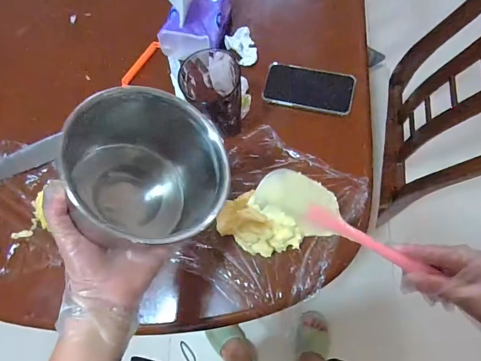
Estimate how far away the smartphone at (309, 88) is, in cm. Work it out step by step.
Opposite edges: (265, 82), (353, 97)
Physical size across the view ~ 15.5 cm
Size in the image = sqrt((353 - 265)**2 + (97 - 82)**2) = 89 px
Focal length ~ 330 px
Depth = focal length * physical size / size in the image = 330 * 15.5 / 89 = 57.5 cm
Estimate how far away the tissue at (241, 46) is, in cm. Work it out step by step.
Opposite edges: (237, 28), (252, 65)
Physical size across the view ~ 7.1 cm
Size in the image = sqrt((252 - 237)**2 + (65 - 28)**2) = 40 px
Depth = focal length * physical size / size in the image = 330 * 7.1 / 40 = 58.6 cm
